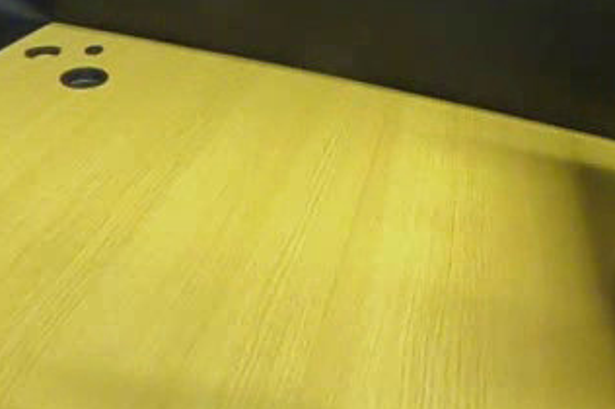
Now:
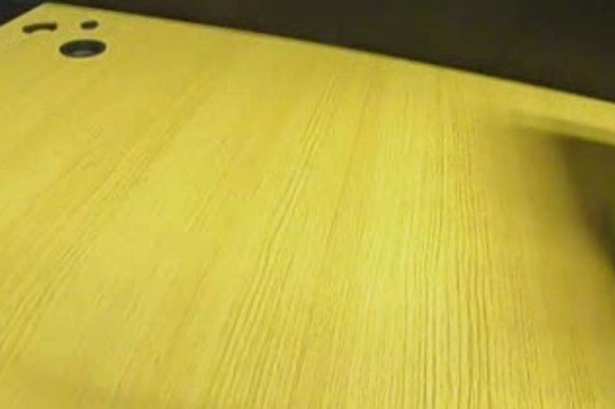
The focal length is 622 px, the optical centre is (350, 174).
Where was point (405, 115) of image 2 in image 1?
[419, 159]
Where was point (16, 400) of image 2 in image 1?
out of view
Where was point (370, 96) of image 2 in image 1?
[384, 136]
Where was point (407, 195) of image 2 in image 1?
[415, 255]
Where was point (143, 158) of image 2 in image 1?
[138, 208]
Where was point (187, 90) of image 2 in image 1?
[191, 128]
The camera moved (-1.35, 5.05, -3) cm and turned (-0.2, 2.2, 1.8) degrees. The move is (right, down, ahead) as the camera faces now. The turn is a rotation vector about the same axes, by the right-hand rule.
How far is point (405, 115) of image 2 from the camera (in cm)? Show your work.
Same point in image 1: (419, 159)
Lens distortion: too large to triangulate
Depth by eye ≈ 65.9 cm
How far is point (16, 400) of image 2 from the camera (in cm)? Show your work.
Same point in image 1: out of view, so can't triangulate
Depth by eye ≈ 28.1 cm
